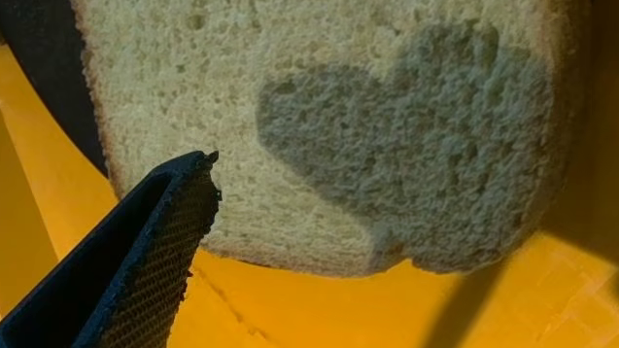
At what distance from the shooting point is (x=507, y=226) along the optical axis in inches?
4.14

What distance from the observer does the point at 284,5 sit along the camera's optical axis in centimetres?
12.7

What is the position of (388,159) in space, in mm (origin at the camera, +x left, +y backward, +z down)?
(-15, -119, -3)

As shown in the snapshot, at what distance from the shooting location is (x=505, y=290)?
5.72 inches

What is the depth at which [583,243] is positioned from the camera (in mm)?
130

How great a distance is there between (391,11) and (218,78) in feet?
0.152

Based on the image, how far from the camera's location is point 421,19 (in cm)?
10.9

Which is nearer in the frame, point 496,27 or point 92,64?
point 496,27

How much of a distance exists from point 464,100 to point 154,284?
58 millimetres

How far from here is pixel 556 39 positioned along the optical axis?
95 mm

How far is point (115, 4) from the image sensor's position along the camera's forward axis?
16.1cm

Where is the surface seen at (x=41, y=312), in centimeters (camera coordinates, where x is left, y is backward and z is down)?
(3.4, -8.3, 1.8)

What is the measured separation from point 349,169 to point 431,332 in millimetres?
63

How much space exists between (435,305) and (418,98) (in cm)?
6.8

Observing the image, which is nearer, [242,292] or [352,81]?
[352,81]

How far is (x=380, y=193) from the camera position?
121 mm

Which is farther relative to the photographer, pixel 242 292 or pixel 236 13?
pixel 242 292

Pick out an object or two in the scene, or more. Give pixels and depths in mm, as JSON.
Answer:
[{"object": "black plate", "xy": [20, 42], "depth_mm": 206}, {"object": "bread", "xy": [323, 50], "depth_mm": 123}]
